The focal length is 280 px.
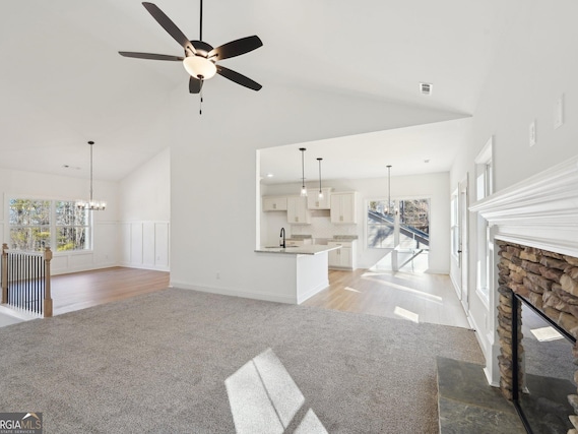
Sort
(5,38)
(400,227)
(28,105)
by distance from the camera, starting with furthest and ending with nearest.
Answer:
1. (400,227)
2. (28,105)
3. (5,38)

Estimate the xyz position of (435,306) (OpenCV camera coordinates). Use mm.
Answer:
(2241, 1363, 4229)

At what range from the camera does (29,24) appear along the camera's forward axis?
4.00 m

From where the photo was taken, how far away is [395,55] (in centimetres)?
255

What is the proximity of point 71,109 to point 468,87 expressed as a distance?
6618mm

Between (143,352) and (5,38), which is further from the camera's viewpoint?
(5,38)

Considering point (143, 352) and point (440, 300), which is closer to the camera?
point (143, 352)

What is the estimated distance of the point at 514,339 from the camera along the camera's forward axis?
1.74 metres

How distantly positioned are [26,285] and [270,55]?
16.0 feet

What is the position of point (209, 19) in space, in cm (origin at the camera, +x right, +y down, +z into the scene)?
(-85, -214, 313)

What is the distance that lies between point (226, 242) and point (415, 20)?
13.6 feet

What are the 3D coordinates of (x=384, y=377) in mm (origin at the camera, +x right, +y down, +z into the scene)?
(807, 1348, 2350)

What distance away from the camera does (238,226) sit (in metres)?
5.00

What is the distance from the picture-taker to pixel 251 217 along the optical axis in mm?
4874

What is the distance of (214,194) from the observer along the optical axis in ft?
17.3

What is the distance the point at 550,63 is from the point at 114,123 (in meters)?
7.19

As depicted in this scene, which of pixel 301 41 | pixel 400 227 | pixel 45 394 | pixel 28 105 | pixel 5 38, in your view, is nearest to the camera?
pixel 45 394

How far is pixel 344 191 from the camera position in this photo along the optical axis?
7922 millimetres

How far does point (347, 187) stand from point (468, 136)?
14.9 ft

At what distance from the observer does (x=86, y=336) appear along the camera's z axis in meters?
3.33

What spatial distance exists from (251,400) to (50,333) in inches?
112

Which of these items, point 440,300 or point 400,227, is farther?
point 400,227

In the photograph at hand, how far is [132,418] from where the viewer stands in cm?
196
